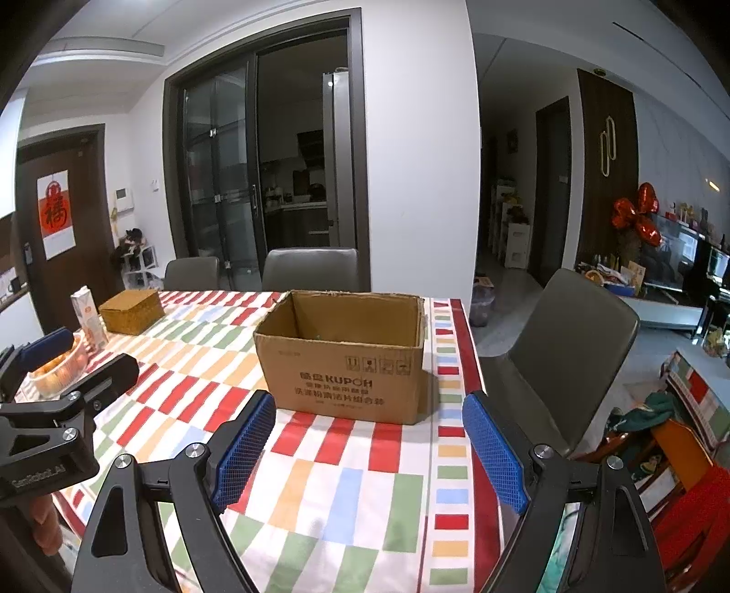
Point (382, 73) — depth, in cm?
104.9
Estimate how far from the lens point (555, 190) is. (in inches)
90.4
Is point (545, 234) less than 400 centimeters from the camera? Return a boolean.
true
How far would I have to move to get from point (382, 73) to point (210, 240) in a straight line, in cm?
163.6
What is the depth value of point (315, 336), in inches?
20.4
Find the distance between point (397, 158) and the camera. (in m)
1.276
